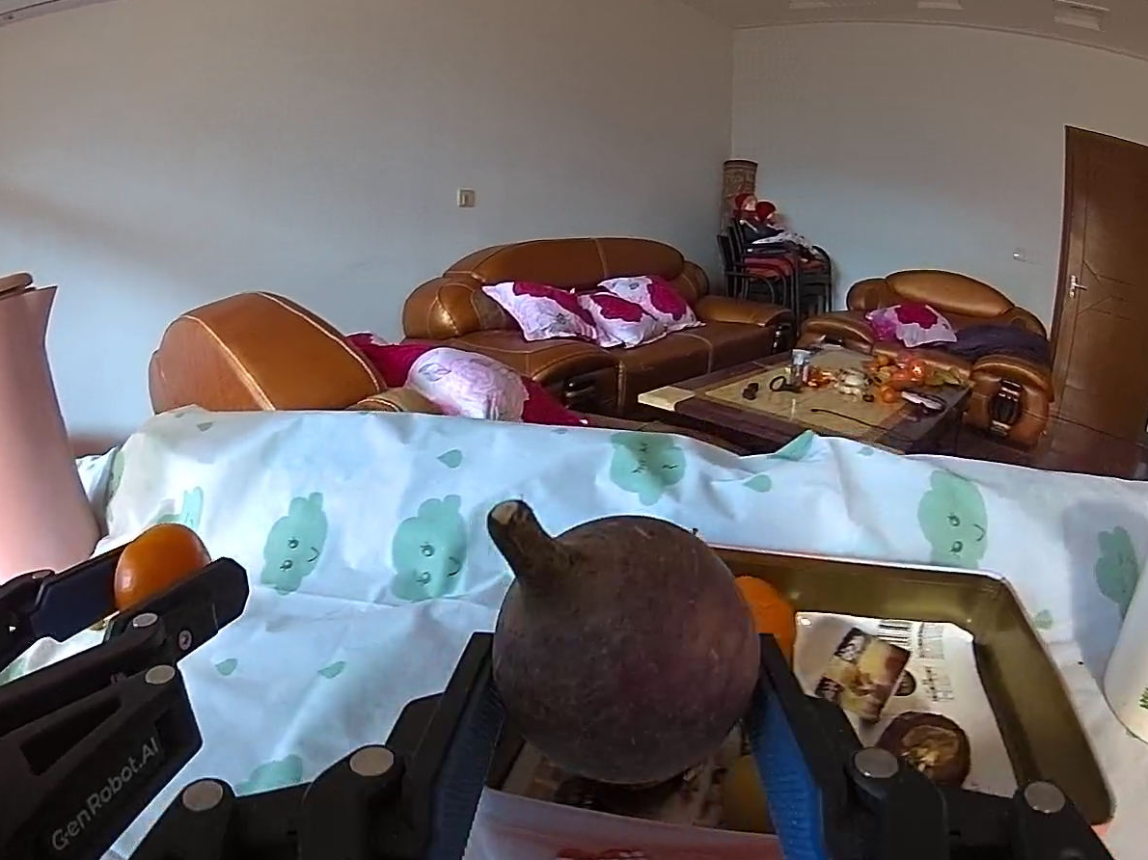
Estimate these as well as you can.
How wide do my fingers need to spread to hold the dark purple round fruit at (624, 637)? Round it. 0.05m
Report the depth value at the dark purple round fruit at (624, 637). Round it. 0.09m
